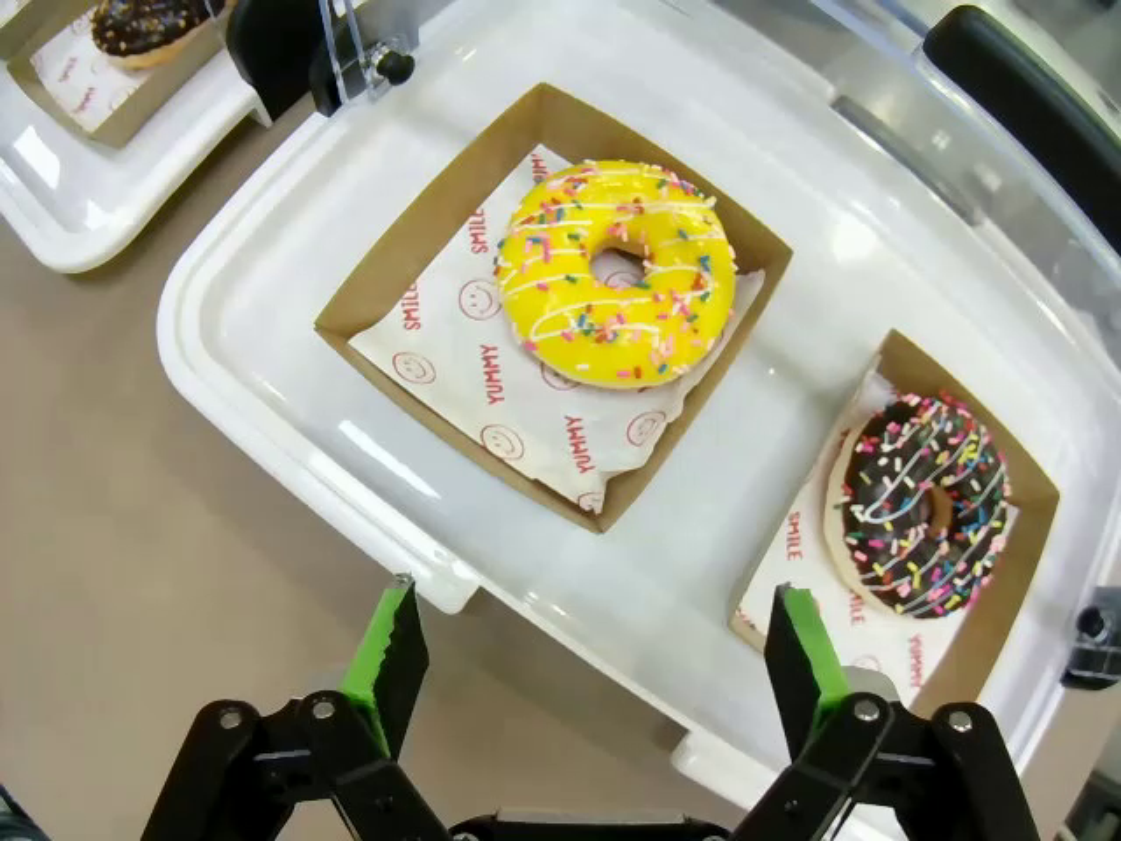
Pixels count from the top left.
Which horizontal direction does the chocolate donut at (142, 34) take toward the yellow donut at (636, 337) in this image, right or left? Right.
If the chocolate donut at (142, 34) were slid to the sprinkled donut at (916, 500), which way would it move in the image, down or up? Down.
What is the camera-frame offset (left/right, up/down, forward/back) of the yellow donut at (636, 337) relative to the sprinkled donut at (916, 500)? Left by 11.3 centimetres, up by 6.1 centimetres, forward by 0.1 centimetres.
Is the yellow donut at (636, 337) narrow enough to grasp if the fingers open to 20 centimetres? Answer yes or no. Yes.
